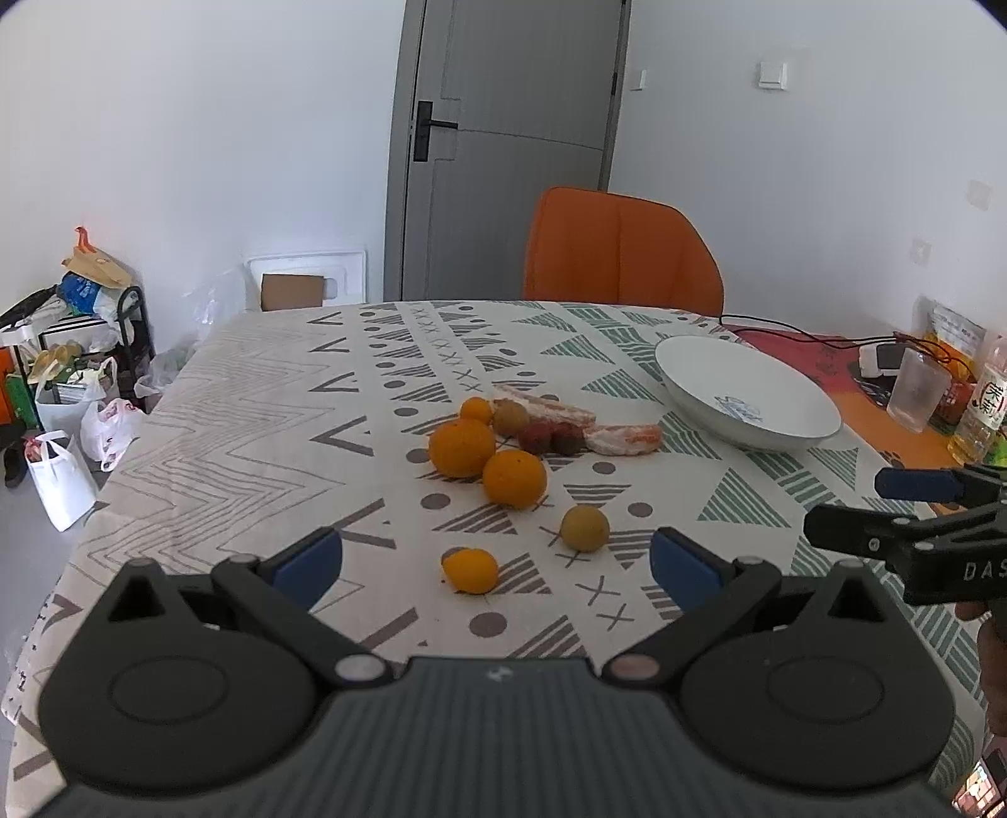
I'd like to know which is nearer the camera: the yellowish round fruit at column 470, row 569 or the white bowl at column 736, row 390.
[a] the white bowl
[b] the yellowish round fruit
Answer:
[b] the yellowish round fruit
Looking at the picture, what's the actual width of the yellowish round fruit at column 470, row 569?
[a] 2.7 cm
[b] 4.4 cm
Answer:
[a] 2.7 cm
